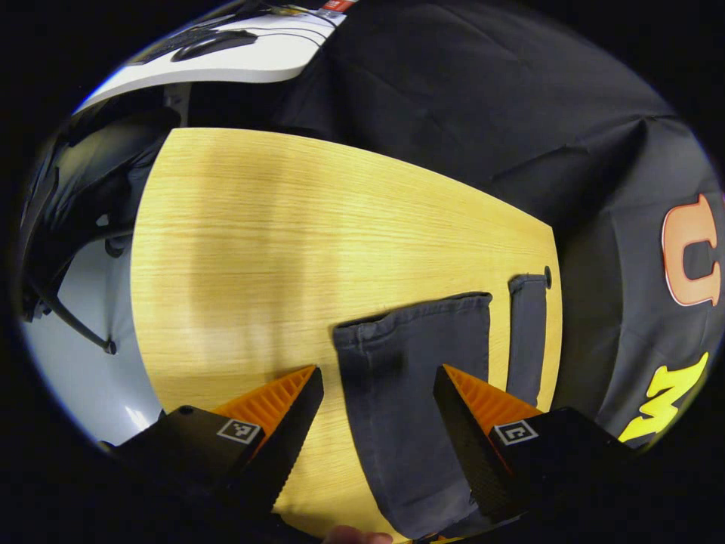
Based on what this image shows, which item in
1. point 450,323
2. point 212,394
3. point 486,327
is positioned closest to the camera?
point 212,394

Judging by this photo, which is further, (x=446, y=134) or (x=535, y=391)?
(x=446, y=134)

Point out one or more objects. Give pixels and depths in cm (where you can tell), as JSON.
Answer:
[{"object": "white desk", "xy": [235, 54]}, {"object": "wooden table", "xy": [263, 248], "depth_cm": 14.2}]

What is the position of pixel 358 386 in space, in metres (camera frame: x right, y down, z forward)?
(-0.005, 0.094, 0.159)

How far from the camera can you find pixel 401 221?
20.0 cm

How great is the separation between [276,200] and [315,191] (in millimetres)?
30

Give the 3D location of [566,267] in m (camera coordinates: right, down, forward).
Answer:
(0.562, -0.019, 0.495)

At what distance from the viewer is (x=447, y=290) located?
219 mm

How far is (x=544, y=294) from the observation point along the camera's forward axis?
1.136 feet

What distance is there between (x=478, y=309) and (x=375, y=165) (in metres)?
0.20

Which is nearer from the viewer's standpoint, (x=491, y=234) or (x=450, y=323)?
(x=450, y=323)

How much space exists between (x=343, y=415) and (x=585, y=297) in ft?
2.21

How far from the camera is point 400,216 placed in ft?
0.66

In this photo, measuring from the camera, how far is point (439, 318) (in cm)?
20.5

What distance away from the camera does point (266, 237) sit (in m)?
0.14

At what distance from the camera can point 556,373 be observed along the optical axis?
0.45 meters

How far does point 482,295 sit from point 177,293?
0.901ft

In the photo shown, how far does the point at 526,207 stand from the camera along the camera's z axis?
23.74 inches
